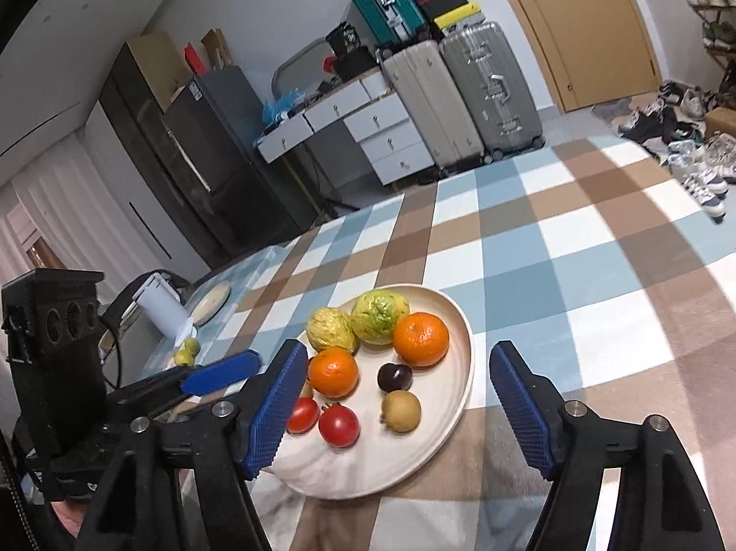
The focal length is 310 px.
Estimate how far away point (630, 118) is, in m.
1.251
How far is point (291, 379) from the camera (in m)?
0.098
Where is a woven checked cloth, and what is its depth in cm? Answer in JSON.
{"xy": [613, 303], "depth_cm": 19.0}
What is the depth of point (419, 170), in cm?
177.9
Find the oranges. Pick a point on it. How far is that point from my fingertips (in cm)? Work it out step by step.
Where the fingertips would meet: at (401, 354), depth ≈ 12.9 cm
Oranges: at (421, 339), depth ≈ 21.8 cm
Forward = object depth − fingertip depth = 21.8 − 12.9 = 8.9 cm
Right of the fingertips ≈ 1.5 cm
Down from the fingertips ≈ 1.4 cm
Total distance = √(forward² + right² + down²) = √(8.9² + 1.5² + 1.4²) = 9.1 cm
